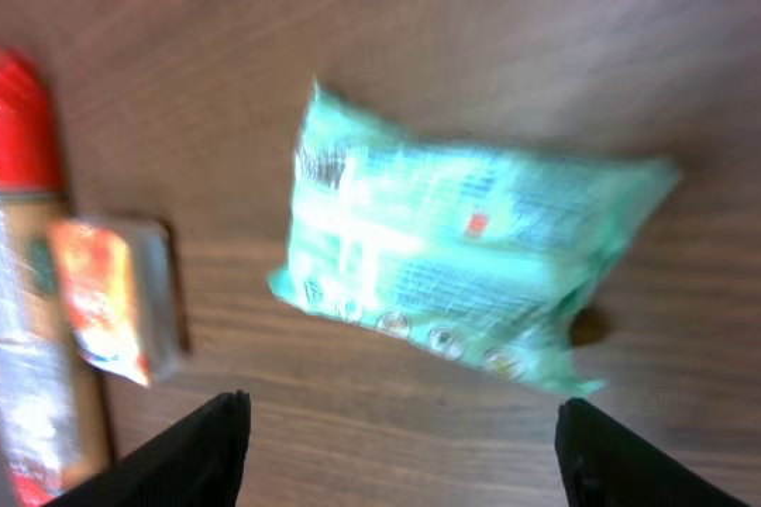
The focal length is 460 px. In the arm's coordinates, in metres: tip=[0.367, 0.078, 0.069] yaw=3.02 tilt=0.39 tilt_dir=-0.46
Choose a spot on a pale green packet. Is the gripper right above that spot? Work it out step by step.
Pale green packet: pixel (458, 240)
Where the gripper would land: (467, 314)
Offset right in the picture: about -0.004 m
Offset up in the picture: about 0.024 m
Picture right, in the arm's axes = (cos(yaw), sin(yaw)) = (cos(3.02), sin(3.02)) = (-0.993, 0.121)
Picture up, in the arm's axes = (-sin(yaw), cos(yaw)) = (-0.121, -0.993)
Move = offset right * picture right + offset up * picture up = -0.004 * (-0.993, 0.121) + 0.024 * (-0.121, -0.993) = (0.001, -0.024) m
Goal = tip + move = (0.367, 0.078) + (0.001, -0.024) = (0.368, 0.054) m
Length of the move = sqrt(0.001^2 + (-0.024)^2) = 0.024 m
Lined up (within 0.02 m)? 0.024 >= 0.02, so no
